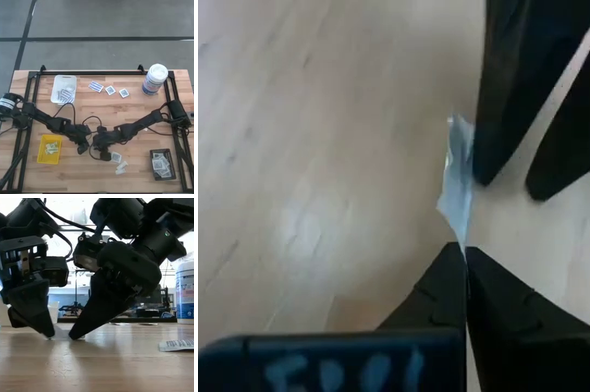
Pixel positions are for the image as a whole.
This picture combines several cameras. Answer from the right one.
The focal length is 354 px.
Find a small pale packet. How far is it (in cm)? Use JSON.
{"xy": [457, 178], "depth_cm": 11.5}
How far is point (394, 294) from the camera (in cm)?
9.9
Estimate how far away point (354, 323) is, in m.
0.092
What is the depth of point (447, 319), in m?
0.063
